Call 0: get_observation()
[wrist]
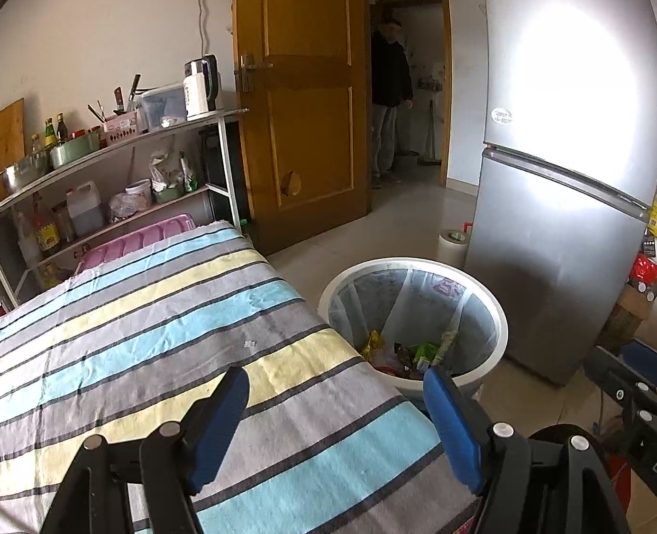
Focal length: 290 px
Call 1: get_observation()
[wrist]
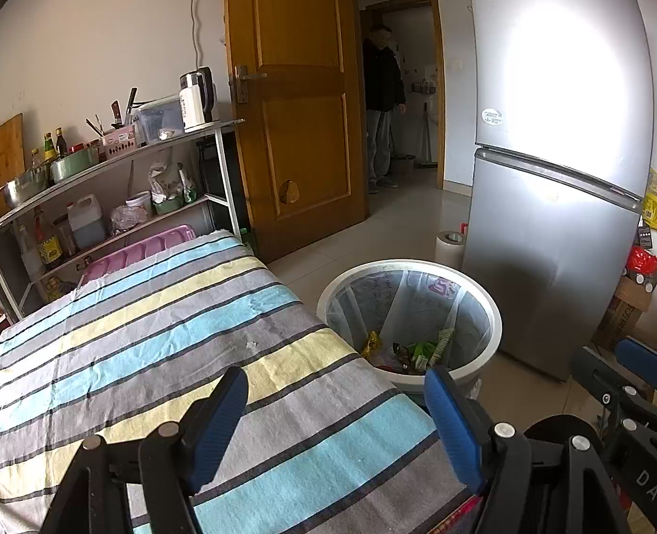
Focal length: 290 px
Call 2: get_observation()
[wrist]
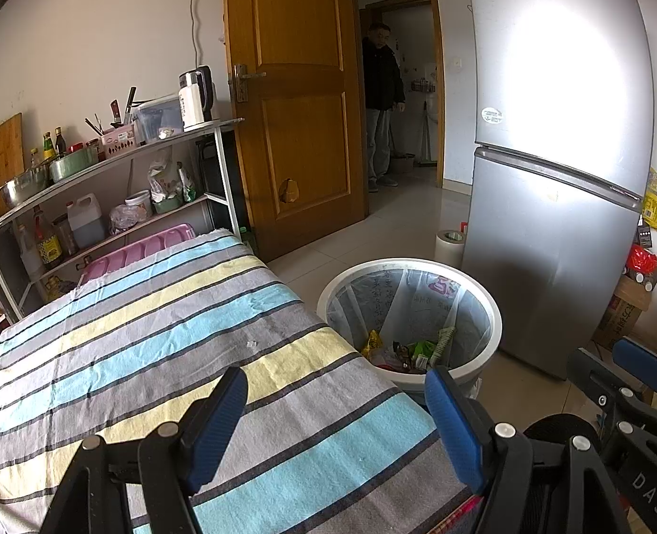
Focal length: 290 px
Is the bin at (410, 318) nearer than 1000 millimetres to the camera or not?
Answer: Yes.
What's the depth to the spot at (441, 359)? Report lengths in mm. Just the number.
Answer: 416
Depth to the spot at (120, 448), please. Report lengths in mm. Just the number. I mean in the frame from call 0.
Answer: 57
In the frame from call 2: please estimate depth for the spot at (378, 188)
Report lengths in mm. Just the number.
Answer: 2509
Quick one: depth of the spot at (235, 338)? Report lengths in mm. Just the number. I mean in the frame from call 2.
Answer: 280
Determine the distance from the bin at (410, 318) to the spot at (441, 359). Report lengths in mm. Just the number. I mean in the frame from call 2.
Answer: 91
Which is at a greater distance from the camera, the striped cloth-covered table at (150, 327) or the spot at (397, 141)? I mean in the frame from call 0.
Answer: spot at (397, 141)
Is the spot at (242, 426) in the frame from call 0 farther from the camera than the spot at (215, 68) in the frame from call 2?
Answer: No.
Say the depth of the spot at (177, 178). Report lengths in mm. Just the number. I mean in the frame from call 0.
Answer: 1163
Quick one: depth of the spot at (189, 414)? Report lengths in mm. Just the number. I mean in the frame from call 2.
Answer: 74
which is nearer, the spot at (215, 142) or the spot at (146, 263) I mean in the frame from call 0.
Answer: spot at (146, 263)
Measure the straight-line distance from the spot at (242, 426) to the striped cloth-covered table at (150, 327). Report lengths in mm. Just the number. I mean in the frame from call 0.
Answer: 177
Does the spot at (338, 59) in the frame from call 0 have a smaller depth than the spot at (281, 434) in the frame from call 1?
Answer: No.
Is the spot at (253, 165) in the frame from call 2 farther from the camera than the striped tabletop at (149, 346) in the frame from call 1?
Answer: Yes.
